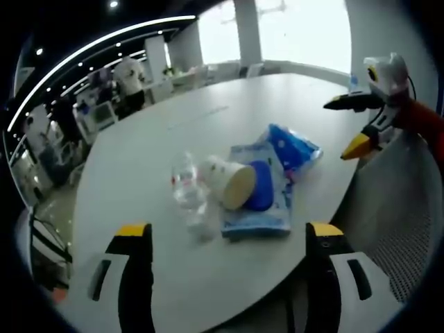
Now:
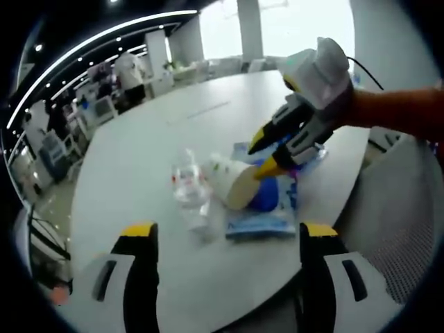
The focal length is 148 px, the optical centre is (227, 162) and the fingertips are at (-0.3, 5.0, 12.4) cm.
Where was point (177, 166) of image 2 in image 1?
[176, 168]
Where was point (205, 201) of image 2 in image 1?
[202, 201]
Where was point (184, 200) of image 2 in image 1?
[183, 200]
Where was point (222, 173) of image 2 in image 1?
[218, 174]
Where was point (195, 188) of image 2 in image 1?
[193, 189]
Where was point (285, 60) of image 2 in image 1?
[283, 63]
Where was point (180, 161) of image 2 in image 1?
[178, 164]
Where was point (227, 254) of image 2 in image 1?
[224, 253]
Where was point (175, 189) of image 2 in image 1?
[174, 190]
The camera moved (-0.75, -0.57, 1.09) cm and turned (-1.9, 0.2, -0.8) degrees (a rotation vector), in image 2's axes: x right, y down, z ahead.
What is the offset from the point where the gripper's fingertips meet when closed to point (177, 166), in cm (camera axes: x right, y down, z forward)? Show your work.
Same point in image 1: (176, 168)
Lens distortion: small
Without the rotation = (176, 168) rotated by (1.9, -0.2, 0.8) degrees = (175, 162)
Disparity in y = 162 − 166 = -4 px, too small to triangulate
Estimated depth ≈ 26.3 cm
Right of the camera ≈ -9.4 cm
Down from the camera ≈ 0.8 cm
From the fingertips = (right, down, depth) − fingertips = (-9.4, 0.8, 26.3) − (-0.3, 5.0, 12.4) = (-9.1, -4.2, 13.9) cm
Would the fingertips close on that exact spot? no
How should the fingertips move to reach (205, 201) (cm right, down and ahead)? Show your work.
Same point in image 1: (202, 201)
Lens distortion: small
Without the rotation = (202, 201) rotated by (1.9, -0.2, 0.8) degrees = (201, 195)
Disparity in y = 195 − 201 = -6 px, too small to triangulate
Estimated depth ≈ 24.2 cm
Right of the camera ≈ -3.9 cm
Down from the camera ≈ 6.6 cm
From the fingertips = (right, down, depth) − fingertips = (-3.9, 6.6, 24.2) − (-0.3, 5.0, 12.4) = (-3.6, 1.6, 11.8) cm
Would the fingertips close on that exact spot? no
